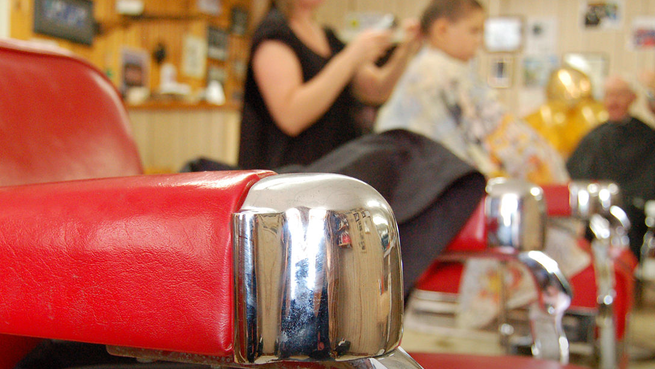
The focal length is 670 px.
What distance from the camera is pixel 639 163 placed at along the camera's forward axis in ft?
14.5

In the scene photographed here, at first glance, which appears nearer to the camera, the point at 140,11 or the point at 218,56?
the point at 140,11

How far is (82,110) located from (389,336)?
2.28 ft

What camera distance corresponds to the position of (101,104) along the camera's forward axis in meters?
0.95

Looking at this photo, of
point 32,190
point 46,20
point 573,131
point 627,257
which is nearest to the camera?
point 32,190

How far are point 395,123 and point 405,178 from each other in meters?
1.60

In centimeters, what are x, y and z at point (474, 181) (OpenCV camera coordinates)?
(22, 0, 103)

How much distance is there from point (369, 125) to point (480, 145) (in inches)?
35.2

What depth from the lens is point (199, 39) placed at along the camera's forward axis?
6.08 metres

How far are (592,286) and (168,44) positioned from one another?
4.57m

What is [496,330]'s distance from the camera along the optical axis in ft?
8.02

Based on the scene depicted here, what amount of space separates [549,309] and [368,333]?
29.6 inches

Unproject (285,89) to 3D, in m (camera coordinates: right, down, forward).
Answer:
(-0.10, -0.22, 1.56)

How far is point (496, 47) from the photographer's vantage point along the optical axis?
6.54 m

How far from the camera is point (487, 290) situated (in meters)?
2.29

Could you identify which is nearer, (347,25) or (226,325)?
(226,325)

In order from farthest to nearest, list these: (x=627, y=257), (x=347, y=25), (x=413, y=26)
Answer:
(x=347, y=25) > (x=627, y=257) > (x=413, y=26)

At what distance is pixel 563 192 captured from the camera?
4.93 feet

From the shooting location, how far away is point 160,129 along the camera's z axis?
323 cm

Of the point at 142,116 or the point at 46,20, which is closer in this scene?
the point at 142,116

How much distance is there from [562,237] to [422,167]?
3.88 ft

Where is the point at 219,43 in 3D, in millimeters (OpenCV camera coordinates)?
(-1044, -1362, 6387)

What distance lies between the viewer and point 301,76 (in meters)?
1.63
